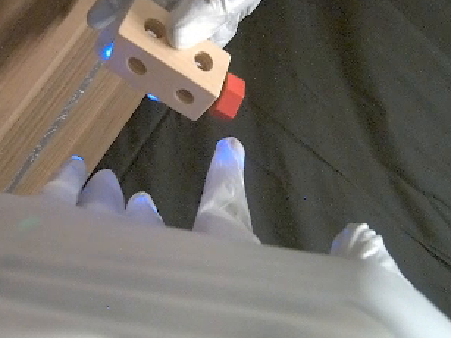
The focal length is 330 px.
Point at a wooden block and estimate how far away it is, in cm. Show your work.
Location: (178, 74)
Endpoints: (119, 27), (217, 95)
Span in the image = √((217 − 119)² + (95 − 27)²) = 119 px
Physical span ≈ 6.3 cm
Distance from the camera = focal length × physical span / span in the image = 330 × 6.3 / 119 = 17.5 cm
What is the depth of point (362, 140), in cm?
72.7
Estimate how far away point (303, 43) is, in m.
0.74
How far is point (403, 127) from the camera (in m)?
0.74
